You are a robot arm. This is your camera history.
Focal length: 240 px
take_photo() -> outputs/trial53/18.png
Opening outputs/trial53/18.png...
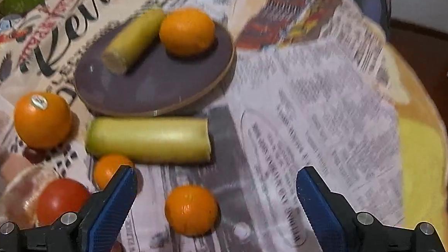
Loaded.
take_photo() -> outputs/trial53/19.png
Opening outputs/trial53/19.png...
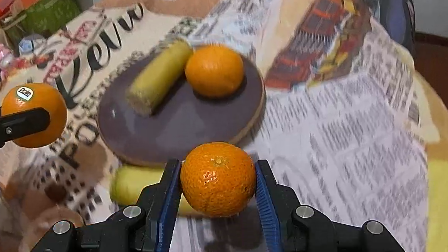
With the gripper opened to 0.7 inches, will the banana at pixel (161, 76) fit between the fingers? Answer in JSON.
{"estimate": false}

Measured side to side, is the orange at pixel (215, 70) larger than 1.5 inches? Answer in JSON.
{"estimate": true}

